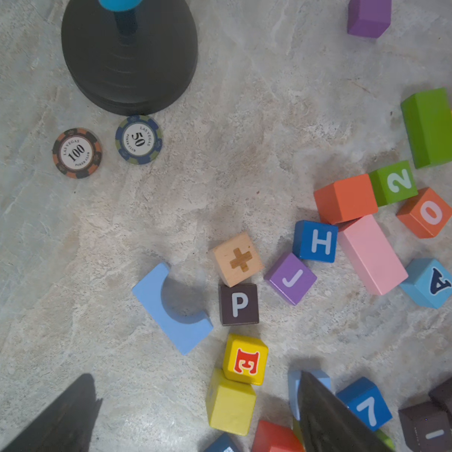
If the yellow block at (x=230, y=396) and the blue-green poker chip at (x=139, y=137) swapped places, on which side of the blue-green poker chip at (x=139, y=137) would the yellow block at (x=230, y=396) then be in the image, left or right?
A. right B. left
B. left
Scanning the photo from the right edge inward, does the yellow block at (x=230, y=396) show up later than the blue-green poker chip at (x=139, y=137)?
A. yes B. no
B. no
